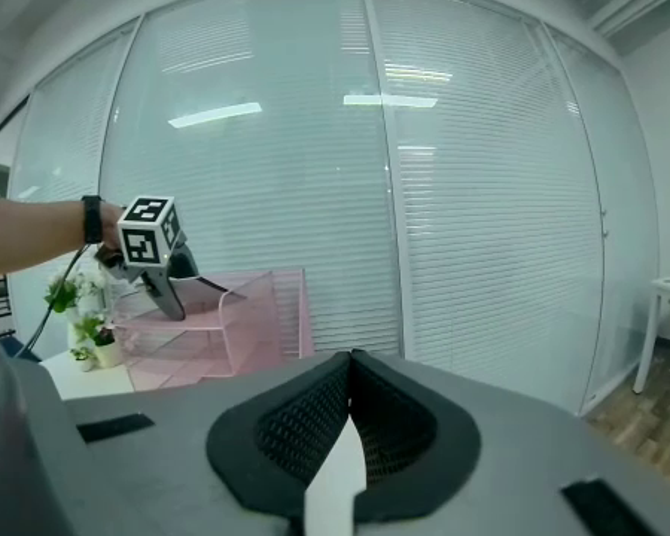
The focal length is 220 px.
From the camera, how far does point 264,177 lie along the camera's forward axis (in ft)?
2.022

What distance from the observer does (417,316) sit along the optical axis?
0.676m

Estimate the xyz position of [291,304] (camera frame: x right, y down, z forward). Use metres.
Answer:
(-0.126, 0.106, 0.646)

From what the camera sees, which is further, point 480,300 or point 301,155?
point 480,300

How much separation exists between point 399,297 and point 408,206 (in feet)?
0.914

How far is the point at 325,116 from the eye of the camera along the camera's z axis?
59.5 cm

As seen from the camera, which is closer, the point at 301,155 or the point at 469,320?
the point at 301,155

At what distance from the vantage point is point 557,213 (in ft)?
2.136

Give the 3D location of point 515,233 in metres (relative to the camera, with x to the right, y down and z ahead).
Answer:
(0.647, -0.107, 0.655)

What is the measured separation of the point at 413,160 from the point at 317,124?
0.318 metres

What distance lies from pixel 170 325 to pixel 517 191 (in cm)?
104.7

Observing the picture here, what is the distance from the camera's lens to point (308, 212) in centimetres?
63.2

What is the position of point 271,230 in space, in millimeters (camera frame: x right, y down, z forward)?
(-184, -107, 636)

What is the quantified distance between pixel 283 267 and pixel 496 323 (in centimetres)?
75.3

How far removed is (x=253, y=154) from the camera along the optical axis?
606 mm

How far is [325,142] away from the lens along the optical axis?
0.606 meters

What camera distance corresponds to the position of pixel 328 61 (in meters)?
0.568

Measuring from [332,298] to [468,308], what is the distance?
1.479ft

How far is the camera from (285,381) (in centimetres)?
8.8

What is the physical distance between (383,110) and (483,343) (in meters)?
0.869
